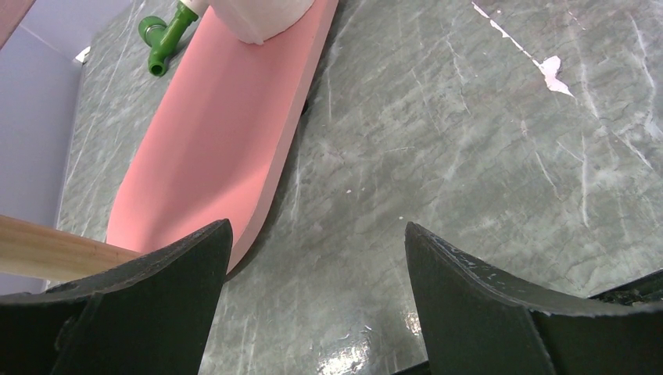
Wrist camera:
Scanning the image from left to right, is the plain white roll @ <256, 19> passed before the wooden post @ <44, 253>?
no

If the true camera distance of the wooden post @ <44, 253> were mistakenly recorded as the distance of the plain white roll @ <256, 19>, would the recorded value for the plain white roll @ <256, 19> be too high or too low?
too low

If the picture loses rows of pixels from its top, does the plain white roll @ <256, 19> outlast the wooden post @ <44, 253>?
no

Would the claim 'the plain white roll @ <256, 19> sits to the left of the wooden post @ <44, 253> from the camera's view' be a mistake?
yes

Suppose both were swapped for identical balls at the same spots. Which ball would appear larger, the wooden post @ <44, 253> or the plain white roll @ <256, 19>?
the wooden post

